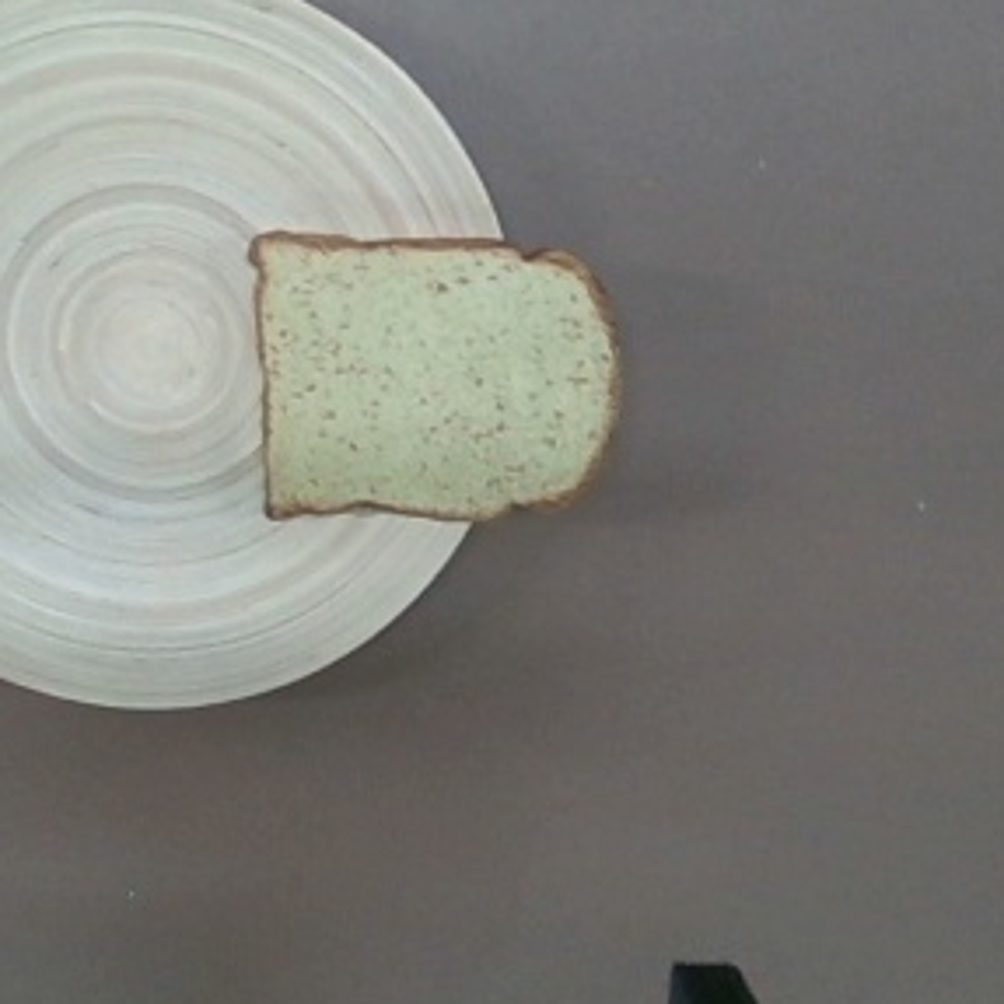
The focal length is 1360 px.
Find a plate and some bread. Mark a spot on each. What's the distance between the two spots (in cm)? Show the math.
Plate: pixel (12, 376), depth ~ 55.8 cm
Bread: pixel (439, 372), depth ~ 52.1 cm
Offset across the image ~ 17.3 cm
Depth offset = 55.8 - 52.1 = 3.7 cm
Distance = sqrt(offset across the image**2 + depth offset**2) = sqrt(17.3**2 + 3.7**2) = 17.7 cm
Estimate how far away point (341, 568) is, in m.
0.560
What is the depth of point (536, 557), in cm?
59.3
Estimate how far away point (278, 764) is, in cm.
61.4
